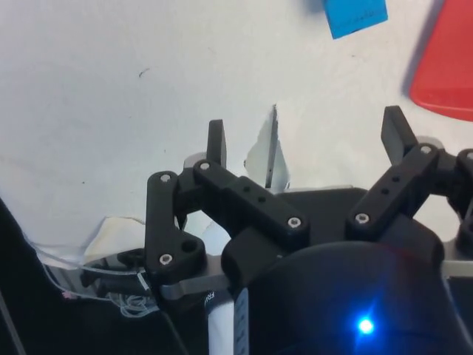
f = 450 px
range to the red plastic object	51.7cm
